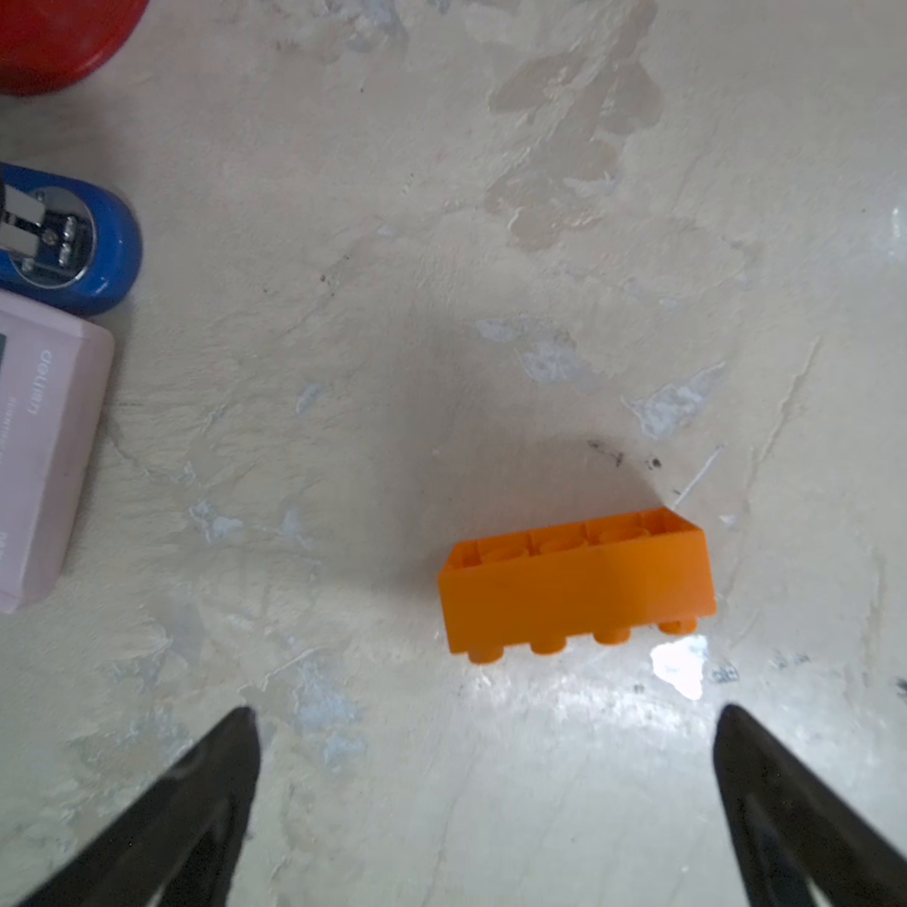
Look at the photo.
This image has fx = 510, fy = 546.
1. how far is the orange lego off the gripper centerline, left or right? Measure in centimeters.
2.9 to the right
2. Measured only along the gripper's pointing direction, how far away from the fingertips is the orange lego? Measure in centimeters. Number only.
3.0
